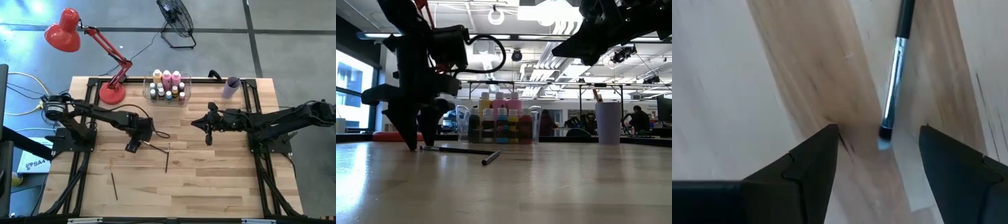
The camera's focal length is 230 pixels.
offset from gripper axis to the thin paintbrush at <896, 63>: right 0.6 cm / up 3.6 cm
